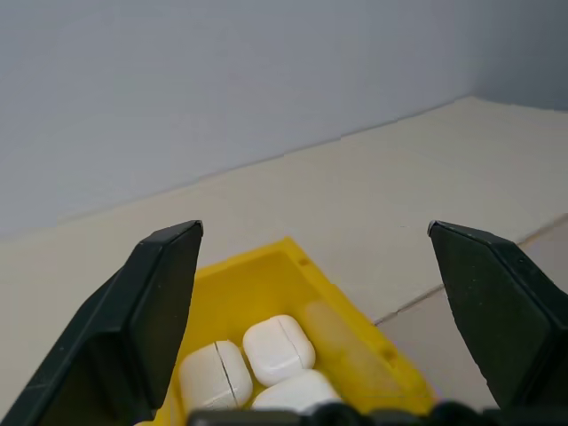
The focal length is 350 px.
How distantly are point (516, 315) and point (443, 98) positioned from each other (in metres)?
0.811

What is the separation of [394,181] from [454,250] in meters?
0.438

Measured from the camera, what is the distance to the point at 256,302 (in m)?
0.260

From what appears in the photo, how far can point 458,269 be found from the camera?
0.088m

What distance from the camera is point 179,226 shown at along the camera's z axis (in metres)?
0.094

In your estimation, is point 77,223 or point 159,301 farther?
point 77,223

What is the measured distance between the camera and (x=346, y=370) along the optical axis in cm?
20.7

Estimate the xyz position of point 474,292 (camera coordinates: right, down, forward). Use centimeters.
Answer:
(4.4, 1.8, 8.0)

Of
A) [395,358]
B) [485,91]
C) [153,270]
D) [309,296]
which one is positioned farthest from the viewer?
[485,91]

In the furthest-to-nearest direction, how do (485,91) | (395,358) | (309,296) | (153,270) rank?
(485,91) > (309,296) > (395,358) > (153,270)

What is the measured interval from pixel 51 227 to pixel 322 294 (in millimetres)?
447

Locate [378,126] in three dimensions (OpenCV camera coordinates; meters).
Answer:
(0.193, -0.180, 0.710)

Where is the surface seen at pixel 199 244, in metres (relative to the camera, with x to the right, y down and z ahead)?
(-0.024, 0.009, 0.099)

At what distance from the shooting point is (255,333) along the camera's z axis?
248 millimetres

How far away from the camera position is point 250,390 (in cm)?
22.2

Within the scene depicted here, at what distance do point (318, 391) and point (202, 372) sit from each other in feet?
0.248

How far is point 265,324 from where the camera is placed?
0.252 metres

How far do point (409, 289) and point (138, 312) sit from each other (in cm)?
27.8

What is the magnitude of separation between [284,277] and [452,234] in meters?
0.177

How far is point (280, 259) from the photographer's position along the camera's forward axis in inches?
10.11

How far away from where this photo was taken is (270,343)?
0.240 meters

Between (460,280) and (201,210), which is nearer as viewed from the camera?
(460,280)
